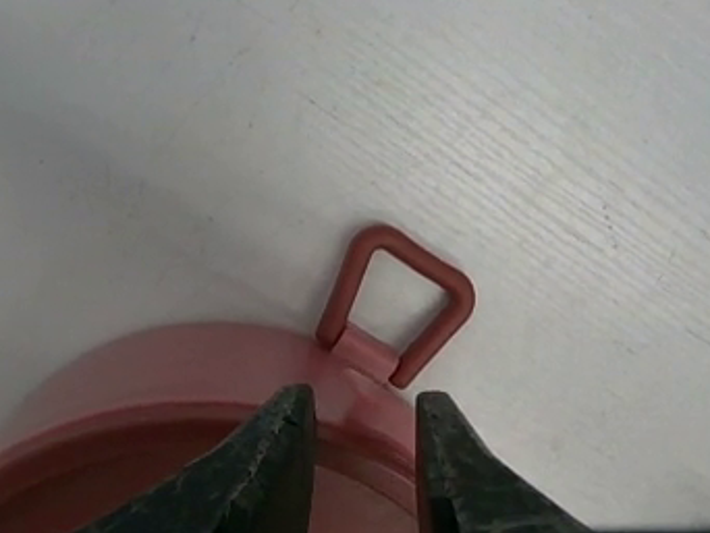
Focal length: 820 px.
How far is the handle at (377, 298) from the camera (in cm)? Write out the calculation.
Real size ≈ 3.6 cm
Edges: (339, 273), (445, 343)
Apparent size = √((445 - 339)² + (343 - 273)²) = 127 px
Depth = focal length · real size / apparent size = 820 · 3.6 / 127 = 23.2 cm
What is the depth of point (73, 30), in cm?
20.3
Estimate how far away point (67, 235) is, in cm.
21.6
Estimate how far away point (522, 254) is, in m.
0.23
